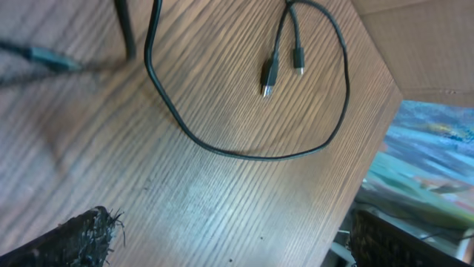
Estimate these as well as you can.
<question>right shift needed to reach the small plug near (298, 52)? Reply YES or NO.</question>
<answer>YES</answer>
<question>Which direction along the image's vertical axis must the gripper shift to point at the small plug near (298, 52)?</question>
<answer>Up, in its own frame.</answer>
